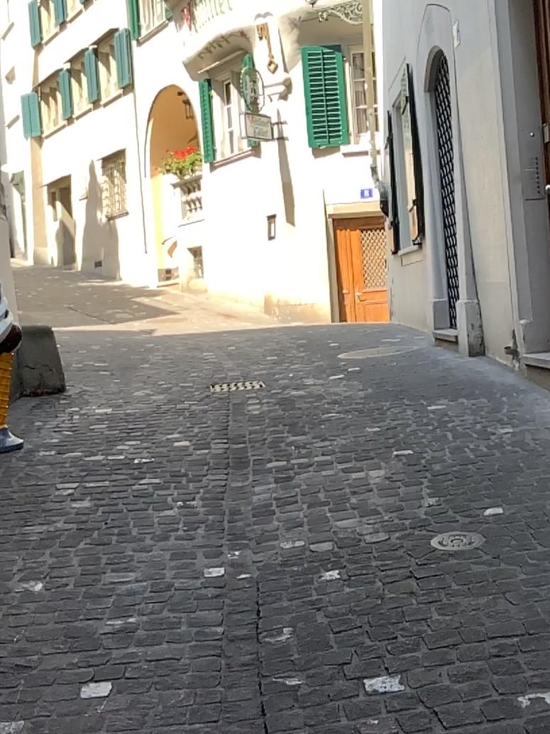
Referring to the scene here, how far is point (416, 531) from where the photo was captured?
4109mm

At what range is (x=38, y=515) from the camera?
4685mm

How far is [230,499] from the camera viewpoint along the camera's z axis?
15.5 feet

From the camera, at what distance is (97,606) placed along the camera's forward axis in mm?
3702

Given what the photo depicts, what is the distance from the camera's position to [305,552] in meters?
4.01

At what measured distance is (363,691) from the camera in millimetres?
2928

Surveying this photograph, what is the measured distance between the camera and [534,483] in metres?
4.53
